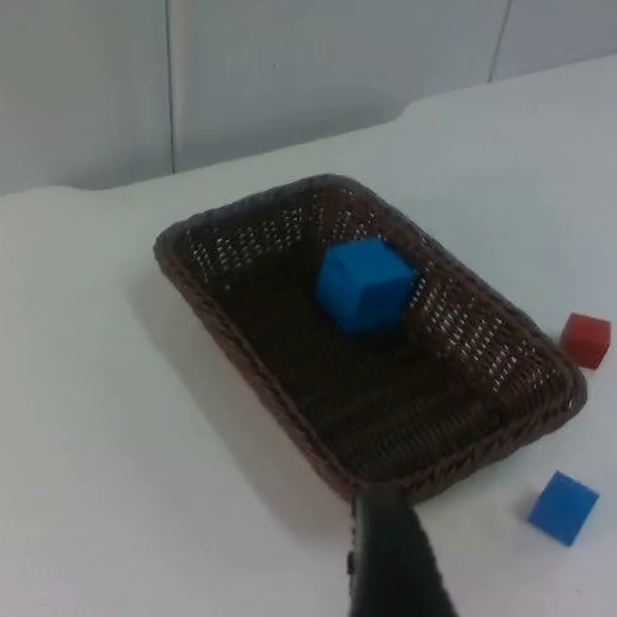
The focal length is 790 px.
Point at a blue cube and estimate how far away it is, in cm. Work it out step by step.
Location: (365, 283)
Opposite edges: (327, 249), (399, 321)
Size in the image = √((399 - 327)² + (321 - 249)²) = 102 px
Real size ≈ 8.1 cm
Depth = focal length · real size / size in the image = 790 · 8.1 / 102 = 62.7 cm
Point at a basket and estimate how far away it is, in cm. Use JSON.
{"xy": [225, 328], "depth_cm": 54.1}
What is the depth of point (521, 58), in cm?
93.5
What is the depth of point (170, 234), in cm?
61.3
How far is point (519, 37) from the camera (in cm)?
91.3
